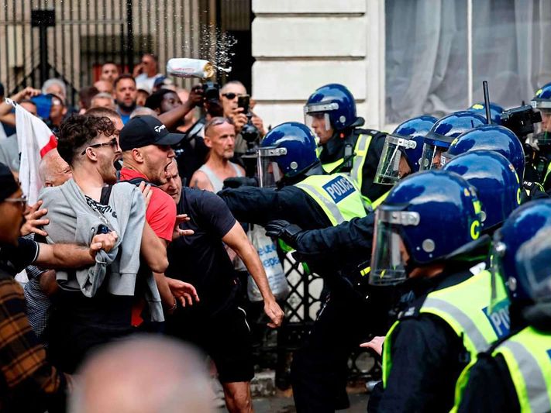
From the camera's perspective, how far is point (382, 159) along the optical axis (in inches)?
244

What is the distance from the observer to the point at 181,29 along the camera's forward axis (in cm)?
1093

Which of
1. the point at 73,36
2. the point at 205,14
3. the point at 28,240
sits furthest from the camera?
the point at 73,36

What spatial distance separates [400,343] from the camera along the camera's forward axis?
3.35 meters

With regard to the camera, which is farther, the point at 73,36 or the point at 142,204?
the point at 73,36

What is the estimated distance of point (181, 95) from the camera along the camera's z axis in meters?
9.94

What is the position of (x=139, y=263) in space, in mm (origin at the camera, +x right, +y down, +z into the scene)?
(-602, 253, 4880)

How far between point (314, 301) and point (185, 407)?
6038 mm

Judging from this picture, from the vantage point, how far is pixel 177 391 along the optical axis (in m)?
2.27

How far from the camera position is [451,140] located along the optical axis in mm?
5731

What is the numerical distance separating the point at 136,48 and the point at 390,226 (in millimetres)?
9582

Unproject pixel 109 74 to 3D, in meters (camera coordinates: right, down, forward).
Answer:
(-1.65, -1.31, 10.98)

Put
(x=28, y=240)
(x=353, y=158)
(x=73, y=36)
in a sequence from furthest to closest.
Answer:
(x=73, y=36)
(x=353, y=158)
(x=28, y=240)

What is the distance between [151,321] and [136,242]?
1.56 ft

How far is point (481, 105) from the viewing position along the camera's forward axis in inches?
306

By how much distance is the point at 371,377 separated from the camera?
26.2 feet

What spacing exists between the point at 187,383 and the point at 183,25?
350 inches

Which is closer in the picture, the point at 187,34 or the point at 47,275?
the point at 47,275

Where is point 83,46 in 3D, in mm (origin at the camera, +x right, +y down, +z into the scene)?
(-2351, -1962, 13527)

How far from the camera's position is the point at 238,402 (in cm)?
615

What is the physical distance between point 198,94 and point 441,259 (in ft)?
15.2

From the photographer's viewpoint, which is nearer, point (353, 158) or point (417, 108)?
point (353, 158)

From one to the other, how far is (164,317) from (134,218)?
939 mm
